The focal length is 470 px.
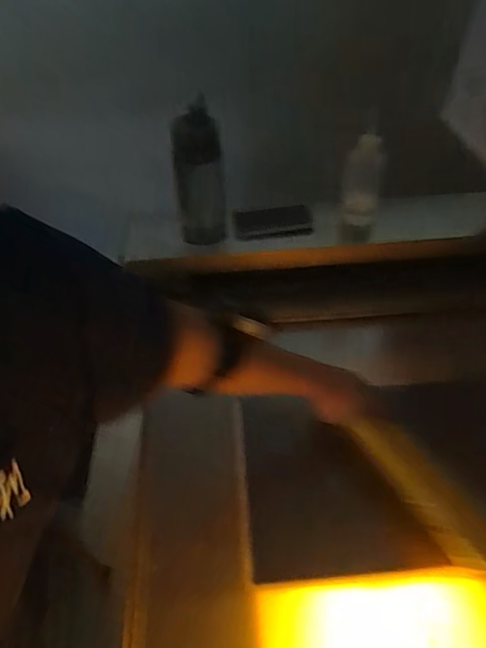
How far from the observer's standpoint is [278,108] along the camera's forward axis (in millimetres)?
923

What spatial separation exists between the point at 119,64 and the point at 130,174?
0.643ft

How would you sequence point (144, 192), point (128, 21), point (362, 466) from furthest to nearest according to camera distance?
point (144, 192), point (128, 21), point (362, 466)

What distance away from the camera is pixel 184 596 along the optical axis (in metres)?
0.783

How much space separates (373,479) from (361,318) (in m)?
0.338

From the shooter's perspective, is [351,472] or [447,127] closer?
[351,472]

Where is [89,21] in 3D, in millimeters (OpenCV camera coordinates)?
(-269, -530, 821)

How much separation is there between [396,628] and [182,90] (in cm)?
95.0

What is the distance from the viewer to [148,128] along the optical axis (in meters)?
0.850

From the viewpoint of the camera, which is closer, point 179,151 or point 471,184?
point 179,151

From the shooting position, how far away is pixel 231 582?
776 mm

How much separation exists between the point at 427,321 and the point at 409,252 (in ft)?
0.484

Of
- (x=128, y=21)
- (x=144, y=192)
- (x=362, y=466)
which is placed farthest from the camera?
(x=144, y=192)

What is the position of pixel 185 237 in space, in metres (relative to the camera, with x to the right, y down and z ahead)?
(-0.113, -0.170, 0.920)

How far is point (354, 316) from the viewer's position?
3.048 ft

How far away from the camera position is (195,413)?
832 mm

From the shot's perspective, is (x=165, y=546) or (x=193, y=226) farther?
(x=193, y=226)

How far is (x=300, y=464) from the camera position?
2.496ft

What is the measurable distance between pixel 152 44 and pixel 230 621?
38.95 inches

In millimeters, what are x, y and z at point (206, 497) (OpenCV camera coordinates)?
(-64, 306, 825)

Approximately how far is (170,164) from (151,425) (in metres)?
0.481

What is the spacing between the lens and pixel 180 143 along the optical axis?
81.7cm

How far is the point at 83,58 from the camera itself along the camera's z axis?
2.839 feet
